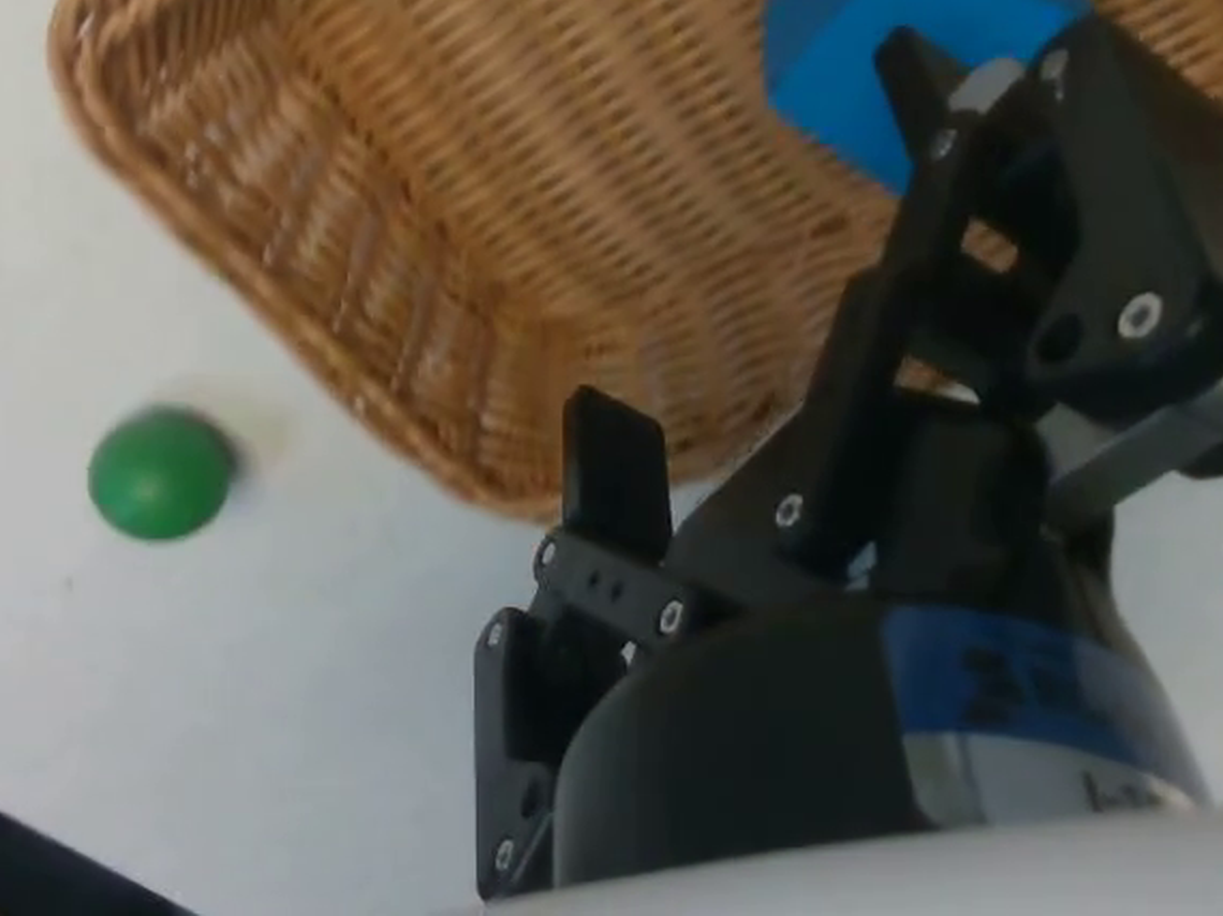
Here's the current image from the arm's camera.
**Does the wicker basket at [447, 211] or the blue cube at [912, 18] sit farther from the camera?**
The wicker basket lies farther out.

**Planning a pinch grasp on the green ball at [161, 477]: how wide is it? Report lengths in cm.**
Something like 4.4 cm.

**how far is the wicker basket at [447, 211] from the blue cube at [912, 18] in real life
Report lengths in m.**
Looks like 0.151 m.

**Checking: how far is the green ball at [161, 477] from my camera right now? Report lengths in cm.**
Maybe 42.0 cm.

